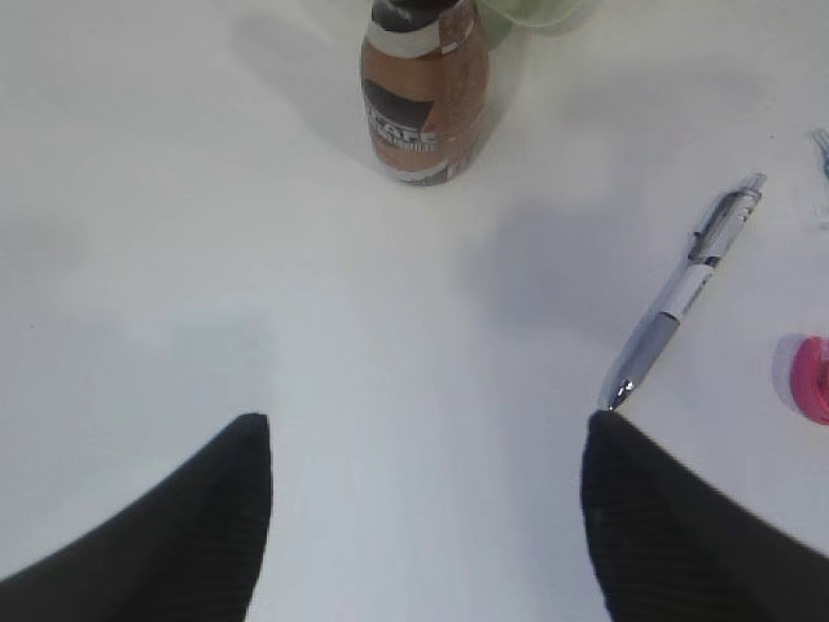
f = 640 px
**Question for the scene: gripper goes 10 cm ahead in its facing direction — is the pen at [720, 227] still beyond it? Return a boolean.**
true

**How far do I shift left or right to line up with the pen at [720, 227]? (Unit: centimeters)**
15.4 cm to the right

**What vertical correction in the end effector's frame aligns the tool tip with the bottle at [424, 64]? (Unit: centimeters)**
6.6 cm up

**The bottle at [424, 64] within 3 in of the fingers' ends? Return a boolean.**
false

